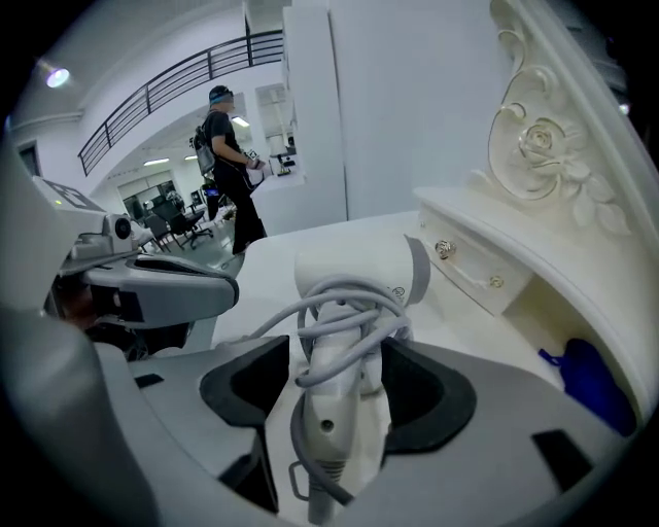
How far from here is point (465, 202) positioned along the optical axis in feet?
0.512

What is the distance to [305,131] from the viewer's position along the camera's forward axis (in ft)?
2.292

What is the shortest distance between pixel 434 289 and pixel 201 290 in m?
0.224

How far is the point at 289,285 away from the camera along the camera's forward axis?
0.212 metres

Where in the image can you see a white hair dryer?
(355, 276)

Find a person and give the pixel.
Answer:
(221, 144)

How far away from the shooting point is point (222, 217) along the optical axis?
2.973 metres

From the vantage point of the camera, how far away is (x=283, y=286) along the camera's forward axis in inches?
8.34

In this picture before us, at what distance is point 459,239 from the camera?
0.467ft

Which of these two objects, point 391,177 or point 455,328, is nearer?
point 455,328

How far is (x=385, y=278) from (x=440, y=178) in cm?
32.7

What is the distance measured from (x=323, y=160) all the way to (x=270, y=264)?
2.691 ft

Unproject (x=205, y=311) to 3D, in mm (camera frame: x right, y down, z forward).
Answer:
(-84, 34, 85)

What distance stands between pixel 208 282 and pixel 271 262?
172 mm

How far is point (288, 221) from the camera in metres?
1.015

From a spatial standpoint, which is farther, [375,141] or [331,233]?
[375,141]

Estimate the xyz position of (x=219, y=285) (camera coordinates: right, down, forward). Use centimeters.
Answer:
(-7.6, 1.7, 9.3)

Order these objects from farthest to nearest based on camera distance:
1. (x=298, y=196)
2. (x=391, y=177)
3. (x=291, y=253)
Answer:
(x=298, y=196) > (x=391, y=177) > (x=291, y=253)

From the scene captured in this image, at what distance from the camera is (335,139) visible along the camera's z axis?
74.7 centimetres
